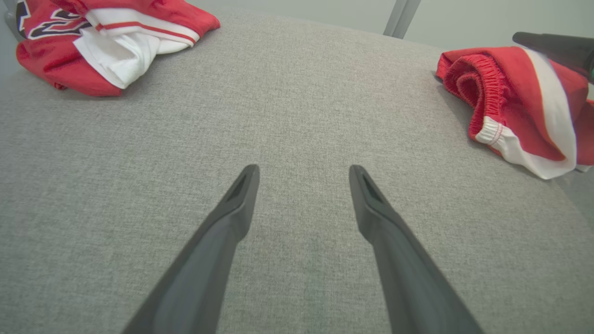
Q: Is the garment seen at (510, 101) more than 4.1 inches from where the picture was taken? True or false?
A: True.
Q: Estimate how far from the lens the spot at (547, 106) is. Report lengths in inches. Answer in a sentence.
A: The spot at (547, 106) is at a depth of 7.4 inches.
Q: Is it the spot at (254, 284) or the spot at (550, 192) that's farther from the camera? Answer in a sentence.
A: Between the spot at (254, 284) and the spot at (550, 192), the one lying at greater depth is the spot at (550, 192).
